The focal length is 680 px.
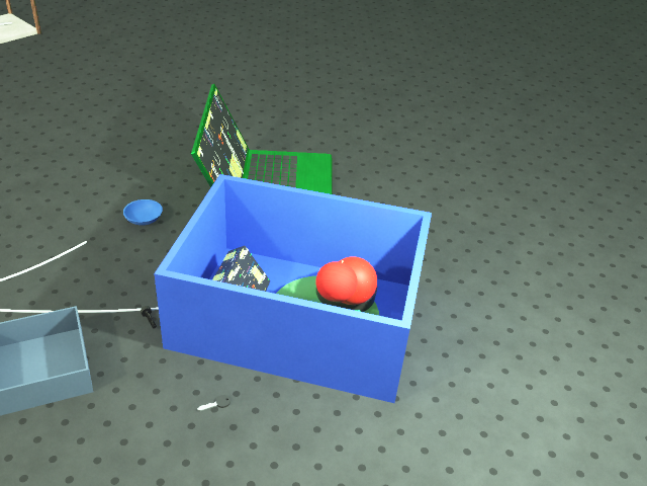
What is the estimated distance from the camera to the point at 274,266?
1.330 meters

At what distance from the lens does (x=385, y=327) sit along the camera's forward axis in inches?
39.20

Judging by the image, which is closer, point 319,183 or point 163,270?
point 163,270

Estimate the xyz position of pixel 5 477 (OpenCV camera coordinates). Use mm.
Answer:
(-451, 332, 938)

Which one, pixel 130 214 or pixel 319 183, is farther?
pixel 319 183

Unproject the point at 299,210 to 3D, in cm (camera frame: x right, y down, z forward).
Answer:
(-4.5, -6.2, 126.4)

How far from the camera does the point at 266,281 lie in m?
1.250

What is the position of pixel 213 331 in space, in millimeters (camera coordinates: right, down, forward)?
(-178, 144, 1090)

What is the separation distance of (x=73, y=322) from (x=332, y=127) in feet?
2.963

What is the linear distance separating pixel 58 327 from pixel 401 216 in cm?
63.3

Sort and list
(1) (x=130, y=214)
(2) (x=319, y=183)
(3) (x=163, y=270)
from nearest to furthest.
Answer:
(3) (x=163, y=270), (1) (x=130, y=214), (2) (x=319, y=183)

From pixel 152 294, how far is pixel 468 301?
59.6 cm

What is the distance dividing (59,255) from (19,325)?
0.231 m

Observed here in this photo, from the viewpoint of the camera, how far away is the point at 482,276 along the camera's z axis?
135.2 cm

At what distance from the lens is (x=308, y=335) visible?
41.09 inches

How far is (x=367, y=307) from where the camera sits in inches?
47.77

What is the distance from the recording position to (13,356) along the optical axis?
110.5 cm

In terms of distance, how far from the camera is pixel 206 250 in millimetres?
1238

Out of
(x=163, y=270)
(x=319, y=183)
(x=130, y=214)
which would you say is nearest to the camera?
(x=163, y=270)

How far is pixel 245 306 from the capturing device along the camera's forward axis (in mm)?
1038

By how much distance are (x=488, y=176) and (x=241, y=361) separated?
83.0 cm

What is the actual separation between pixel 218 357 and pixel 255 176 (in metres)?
0.556
